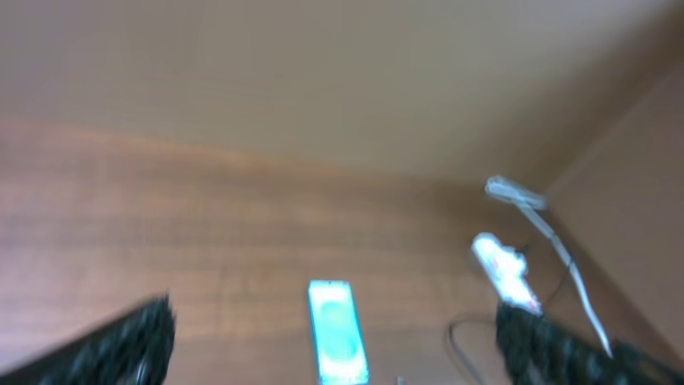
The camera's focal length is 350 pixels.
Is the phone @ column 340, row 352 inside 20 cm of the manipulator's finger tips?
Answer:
nope
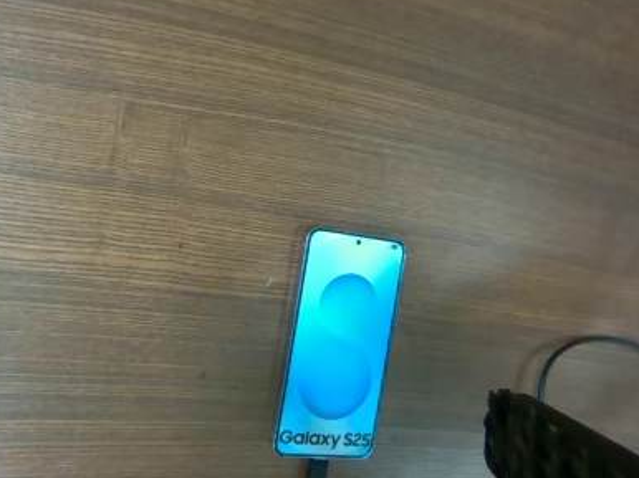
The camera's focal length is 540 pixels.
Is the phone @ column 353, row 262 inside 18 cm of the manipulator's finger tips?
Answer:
nope
